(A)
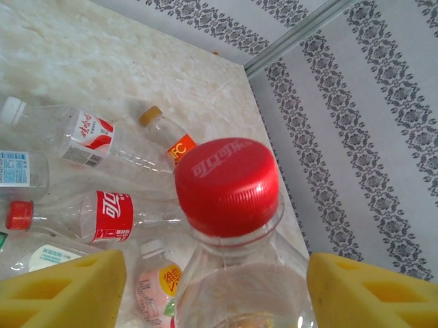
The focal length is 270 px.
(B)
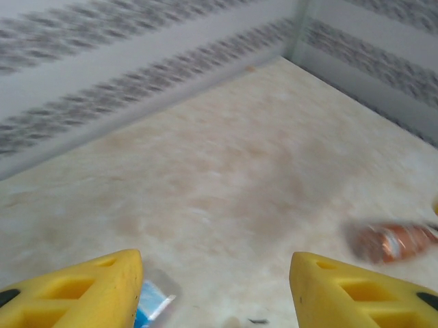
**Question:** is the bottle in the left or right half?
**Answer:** Right.

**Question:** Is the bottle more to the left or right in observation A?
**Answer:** Left.

